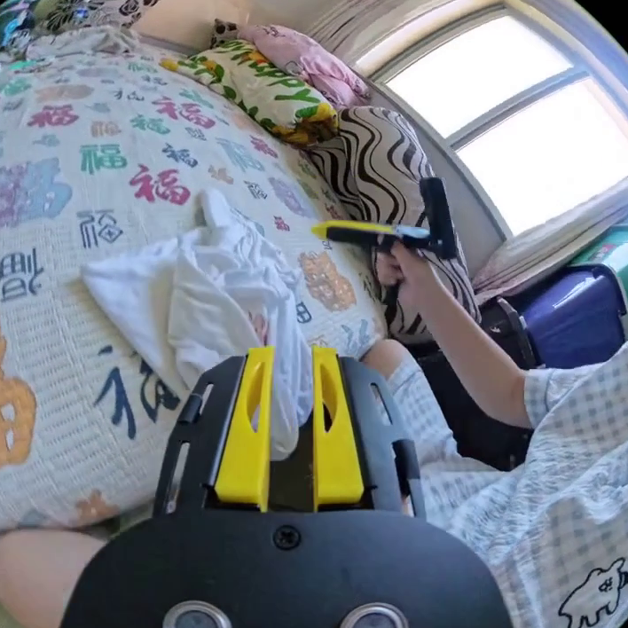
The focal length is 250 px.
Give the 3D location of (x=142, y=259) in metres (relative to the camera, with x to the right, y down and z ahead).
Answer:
(-0.215, -0.075, 0.266)

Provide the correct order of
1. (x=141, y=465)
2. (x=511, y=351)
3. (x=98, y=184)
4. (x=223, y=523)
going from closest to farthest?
(x=223, y=523) < (x=141, y=465) < (x=98, y=184) < (x=511, y=351)

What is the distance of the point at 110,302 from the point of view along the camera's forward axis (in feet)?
0.707

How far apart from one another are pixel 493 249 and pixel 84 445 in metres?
1.322

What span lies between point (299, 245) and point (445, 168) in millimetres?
958

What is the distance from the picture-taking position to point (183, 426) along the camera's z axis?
0.071 meters

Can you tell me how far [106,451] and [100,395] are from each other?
0.178ft

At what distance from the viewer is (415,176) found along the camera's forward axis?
2.391 feet

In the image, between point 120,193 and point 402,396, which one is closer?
point 120,193

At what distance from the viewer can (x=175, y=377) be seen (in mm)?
235

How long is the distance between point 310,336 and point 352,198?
74.9 centimetres

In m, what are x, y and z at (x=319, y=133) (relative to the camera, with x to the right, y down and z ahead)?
(0.041, -0.877, 1.039)

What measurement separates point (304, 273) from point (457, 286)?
47.1 centimetres

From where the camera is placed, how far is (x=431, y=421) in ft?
1.222

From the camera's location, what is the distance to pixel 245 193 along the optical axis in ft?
1.608

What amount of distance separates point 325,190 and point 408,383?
0.811 metres

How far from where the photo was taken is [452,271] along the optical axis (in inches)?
26.55

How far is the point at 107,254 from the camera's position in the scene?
234 mm

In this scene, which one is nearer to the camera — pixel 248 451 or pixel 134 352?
pixel 248 451

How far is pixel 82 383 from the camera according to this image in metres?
0.163

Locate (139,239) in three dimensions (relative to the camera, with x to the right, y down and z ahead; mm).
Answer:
(-228, -106, 274)

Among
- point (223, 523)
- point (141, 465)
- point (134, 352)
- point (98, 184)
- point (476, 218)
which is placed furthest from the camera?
point (476, 218)

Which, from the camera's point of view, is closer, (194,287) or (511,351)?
(194,287)
